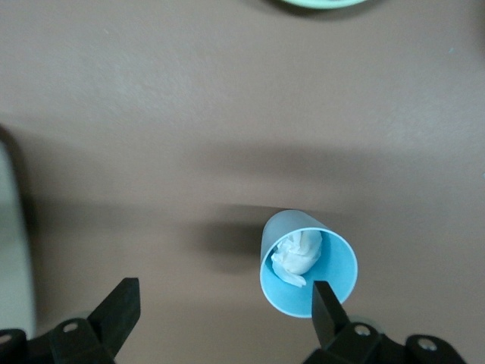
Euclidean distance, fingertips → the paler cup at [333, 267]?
13.2 cm
